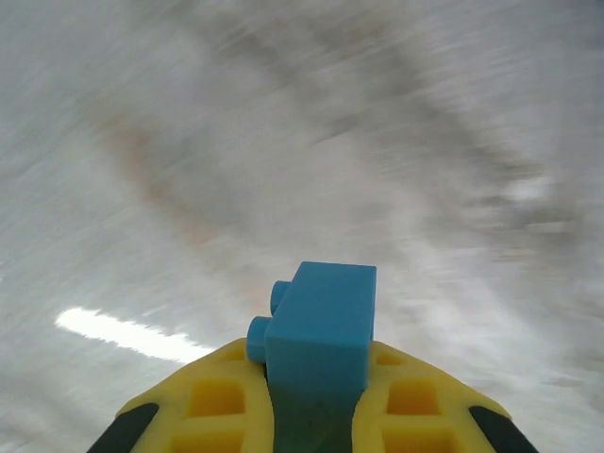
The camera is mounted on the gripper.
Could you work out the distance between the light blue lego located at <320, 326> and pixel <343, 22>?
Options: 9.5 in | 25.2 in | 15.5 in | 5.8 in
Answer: 5.8 in
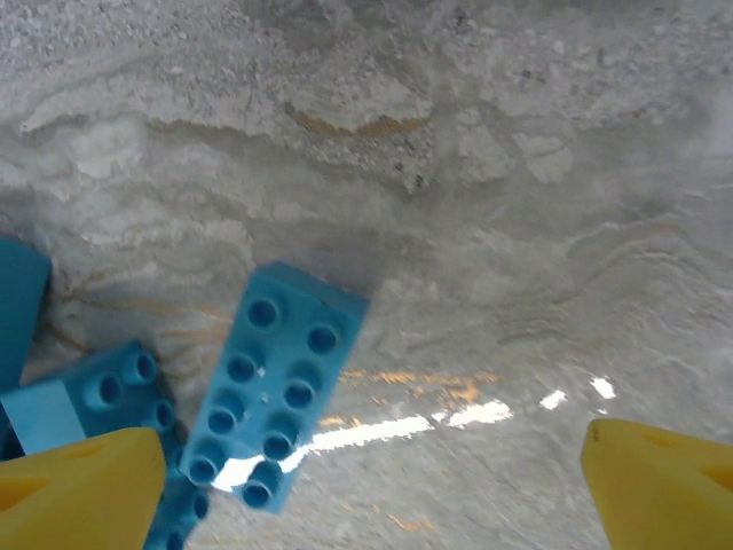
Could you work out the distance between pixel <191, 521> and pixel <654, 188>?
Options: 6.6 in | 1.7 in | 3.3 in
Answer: 6.6 in
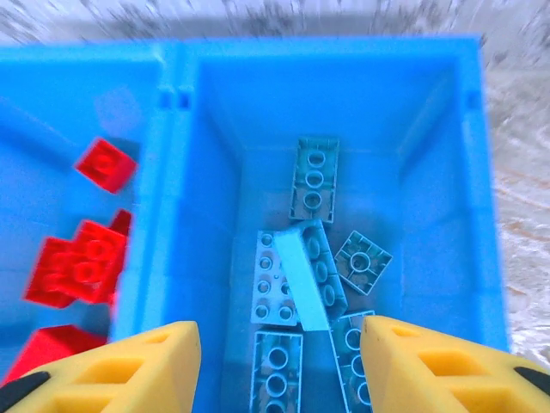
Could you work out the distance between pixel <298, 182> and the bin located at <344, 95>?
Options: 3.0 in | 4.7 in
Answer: 3.0 in
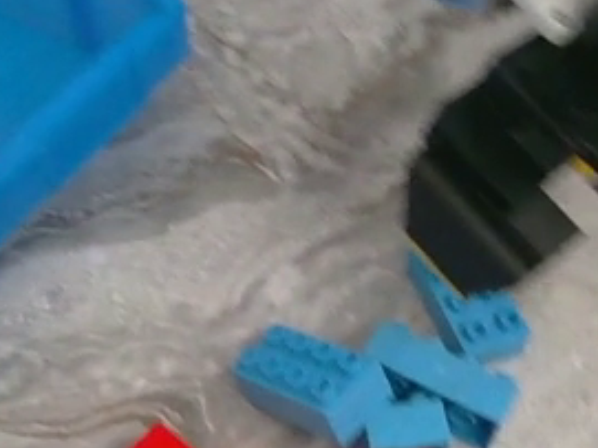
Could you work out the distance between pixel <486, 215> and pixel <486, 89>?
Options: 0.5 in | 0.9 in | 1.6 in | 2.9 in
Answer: 1.6 in
